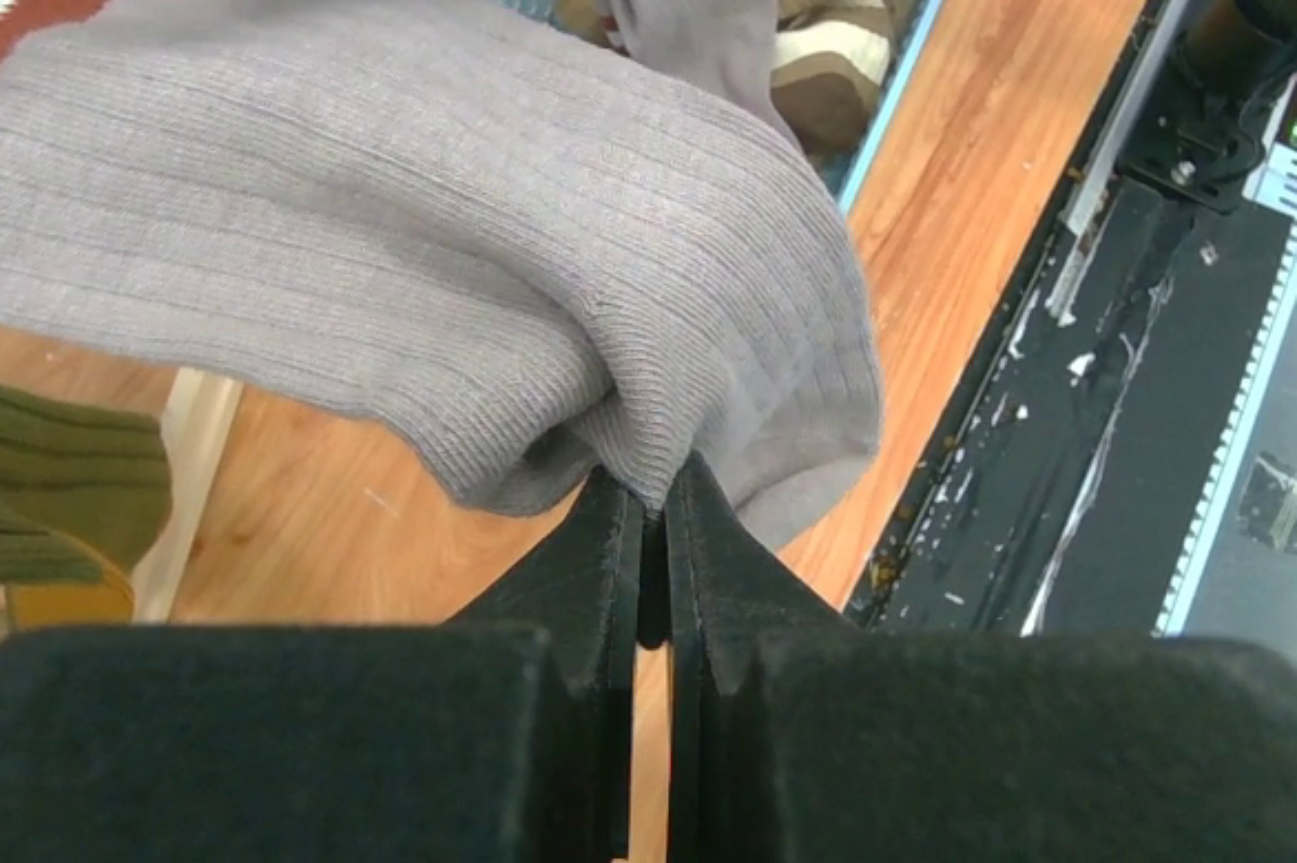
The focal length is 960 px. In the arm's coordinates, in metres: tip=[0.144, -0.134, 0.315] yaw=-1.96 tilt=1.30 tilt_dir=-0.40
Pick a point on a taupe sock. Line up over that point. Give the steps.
Taupe sock: pixel (308, 182)
Spot straight below the gripper: (663, 460)
Gap right in the picture ≈ -0.045 m
Gap up in the picture ≈ 0.021 m
Picture right, in the arm's axes = (cos(yaw), sin(yaw)) = (cos(-1.96), sin(-1.96)) = (-0.379, -0.925)
Picture up, in the arm's axes = (-sin(yaw), cos(yaw)) = (0.925, -0.379)
Move = gap right * picture right + gap up * picture up = -0.045 * (-0.379, -0.925) + 0.021 * (0.925, -0.379) = (0.036, 0.034) m
Target = tip + move = (0.144, -0.134) + (0.036, 0.034) = (0.180, -0.100) m
Distance to move = sqrt(0.036^2 + 0.034^2) = 0.050 m
Already lined up (within 0.02 m)? 0.050 >= 0.02, so no
